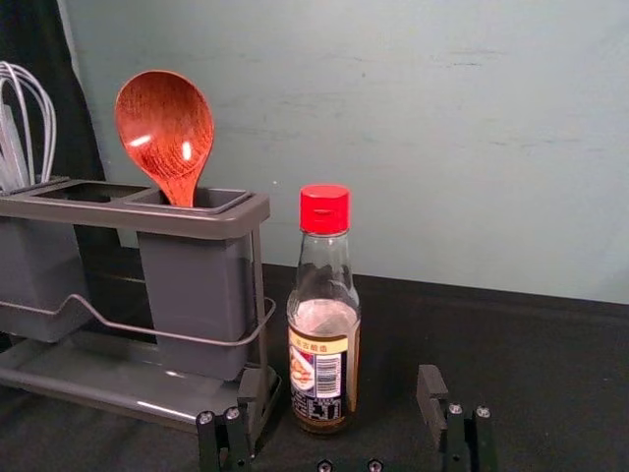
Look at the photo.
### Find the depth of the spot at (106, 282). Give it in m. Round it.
Roughly 0.51m.

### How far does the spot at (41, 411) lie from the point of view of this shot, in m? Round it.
Roughly 0.29m.

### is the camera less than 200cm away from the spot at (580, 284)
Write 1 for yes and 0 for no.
1

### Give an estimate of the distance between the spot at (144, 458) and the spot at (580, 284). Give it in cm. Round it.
Roughly 79cm.

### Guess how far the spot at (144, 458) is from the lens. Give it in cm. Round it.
Roughly 25cm.

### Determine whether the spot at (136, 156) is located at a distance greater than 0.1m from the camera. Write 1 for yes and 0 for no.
1

